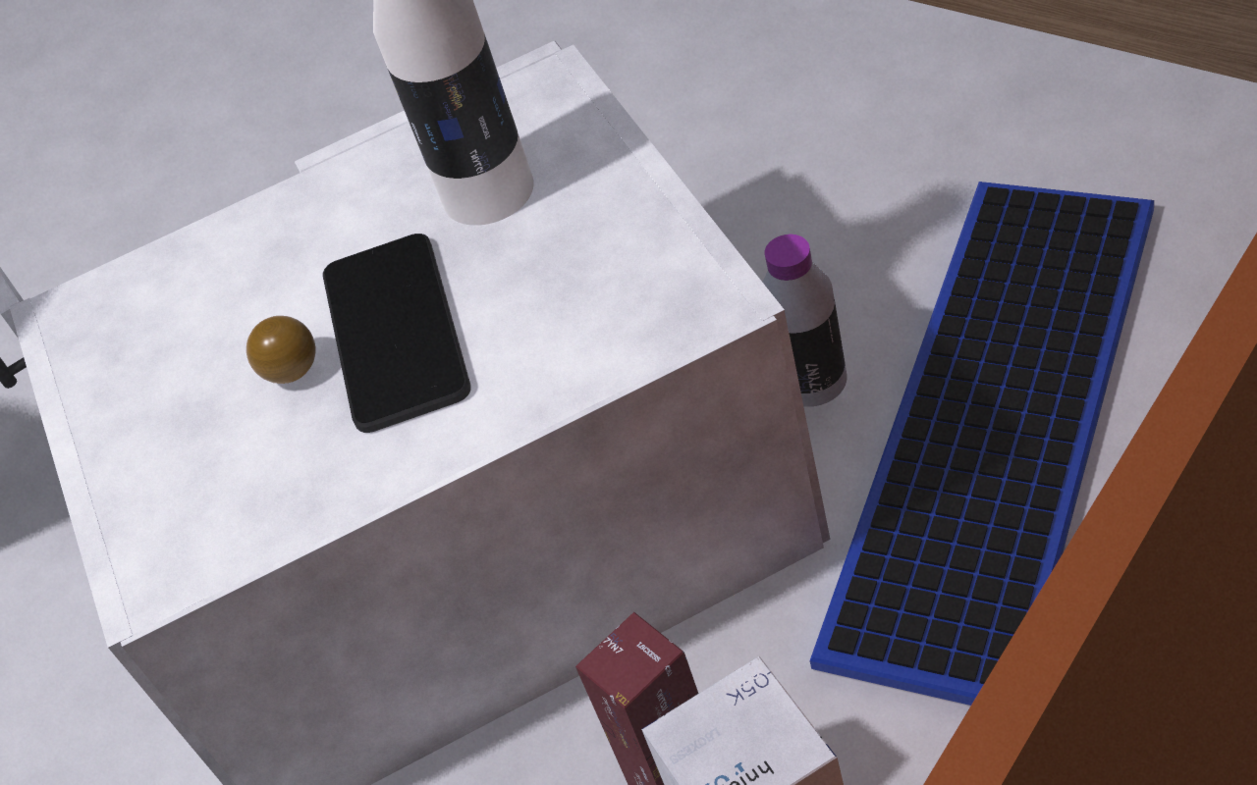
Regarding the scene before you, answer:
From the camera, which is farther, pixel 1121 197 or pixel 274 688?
pixel 1121 197

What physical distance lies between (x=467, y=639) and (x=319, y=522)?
14.3 centimetres

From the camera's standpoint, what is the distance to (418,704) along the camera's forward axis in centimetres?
102.5

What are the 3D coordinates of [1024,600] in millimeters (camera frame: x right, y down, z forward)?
(244, 128, 1027)

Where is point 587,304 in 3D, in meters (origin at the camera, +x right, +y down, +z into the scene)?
(-0.024, -0.051, 0.972)

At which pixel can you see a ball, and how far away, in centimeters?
(281, 349), 95.3 centimeters

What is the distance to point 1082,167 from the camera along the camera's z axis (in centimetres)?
127.8

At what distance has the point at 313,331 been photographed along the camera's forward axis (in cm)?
100.6

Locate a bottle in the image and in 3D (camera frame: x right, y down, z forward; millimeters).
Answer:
[807,318], at (120, -50, 1113)

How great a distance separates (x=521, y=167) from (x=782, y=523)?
0.915 feet

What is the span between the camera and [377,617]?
0.95 m

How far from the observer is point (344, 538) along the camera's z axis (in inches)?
35.42

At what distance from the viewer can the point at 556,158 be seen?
3.485 ft

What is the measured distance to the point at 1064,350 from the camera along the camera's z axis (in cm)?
114.7

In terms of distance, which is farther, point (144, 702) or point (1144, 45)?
point (1144, 45)

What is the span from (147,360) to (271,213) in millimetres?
133

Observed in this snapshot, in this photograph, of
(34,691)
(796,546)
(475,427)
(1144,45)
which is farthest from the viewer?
(1144,45)

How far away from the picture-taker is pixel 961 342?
3.834 ft

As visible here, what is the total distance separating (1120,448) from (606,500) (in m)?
0.36
